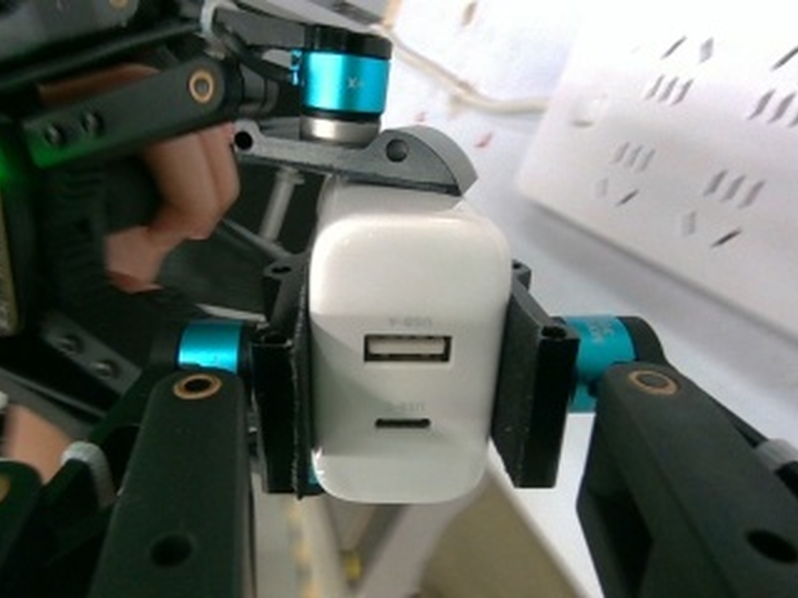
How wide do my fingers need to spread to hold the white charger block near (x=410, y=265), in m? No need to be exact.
approximately 0.03 metres

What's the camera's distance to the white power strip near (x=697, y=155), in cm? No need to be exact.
approximately 18 centimetres

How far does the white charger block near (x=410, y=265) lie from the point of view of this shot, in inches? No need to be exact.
approximately 3 inches

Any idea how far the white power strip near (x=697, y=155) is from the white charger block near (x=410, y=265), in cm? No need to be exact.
approximately 15 centimetres

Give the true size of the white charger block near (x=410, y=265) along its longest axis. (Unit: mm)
approximately 56 millimetres

